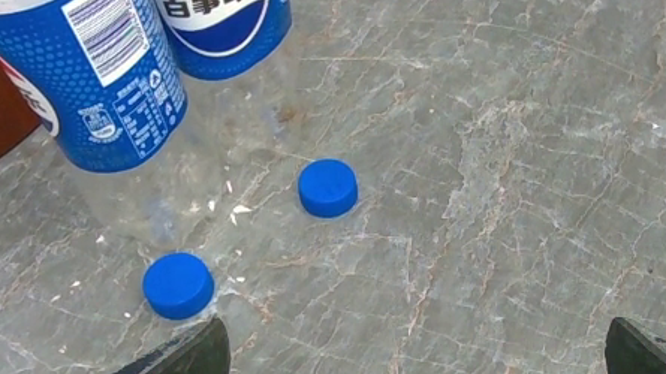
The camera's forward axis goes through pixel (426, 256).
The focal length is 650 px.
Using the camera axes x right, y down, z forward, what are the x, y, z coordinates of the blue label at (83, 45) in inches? [-4.5, -2.8, 8.5]
